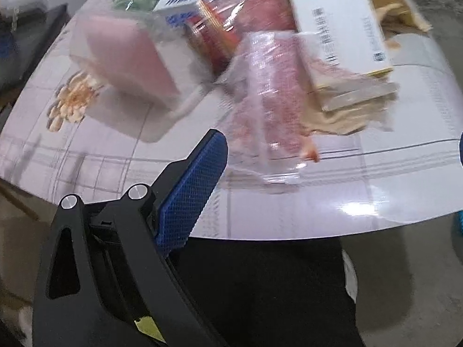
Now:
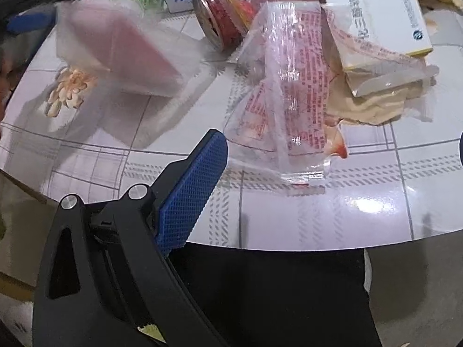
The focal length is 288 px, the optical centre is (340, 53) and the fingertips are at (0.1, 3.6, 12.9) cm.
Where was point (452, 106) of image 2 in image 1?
[411, 118]
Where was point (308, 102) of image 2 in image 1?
[285, 114]
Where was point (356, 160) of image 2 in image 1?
[326, 163]
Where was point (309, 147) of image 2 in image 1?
[286, 152]
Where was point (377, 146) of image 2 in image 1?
[345, 151]
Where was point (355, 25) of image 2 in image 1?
[323, 51]
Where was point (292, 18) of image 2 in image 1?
[270, 45]
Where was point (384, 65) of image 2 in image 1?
[349, 84]
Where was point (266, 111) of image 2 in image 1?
[249, 122]
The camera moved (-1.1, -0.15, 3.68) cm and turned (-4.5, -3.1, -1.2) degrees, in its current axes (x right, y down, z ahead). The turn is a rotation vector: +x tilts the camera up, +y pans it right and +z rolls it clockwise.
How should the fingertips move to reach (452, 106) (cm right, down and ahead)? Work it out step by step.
Match in image 1: (411, 118)
Lens distortion: too large to triangulate
Depth by eye ≈ 20.4 cm
Right of the camera ≈ 8.5 cm
Down from the camera ≈ 4.0 cm
Offset = (right, down, depth) − fingertips = (8.5, 4.0, 20.4) − (0.1, 3.6, 12.9) = (8.4, 0.4, 7.5) cm
Between the fingers? no
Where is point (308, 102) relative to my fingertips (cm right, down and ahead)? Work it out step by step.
Match in image 1: (285, 114)
Lens distortion: too large to triangulate
Depth by eye ≈ 16.8 cm
Right of the camera = (x − centre x) × depth / focal length = (308 − 340) × 16.8 / 288 = -1.9 cm
Down from the camera = (y − centre y) × depth / focal length = (102 − 53) × 16.8 / 288 = 2.9 cm
Offset = (right, down, depth) − fingertips = (-1.9, 2.9, 16.8) − (0.1, 3.6, 12.9) = (-2.0, -0.7, 3.9) cm
Between the fingers? no
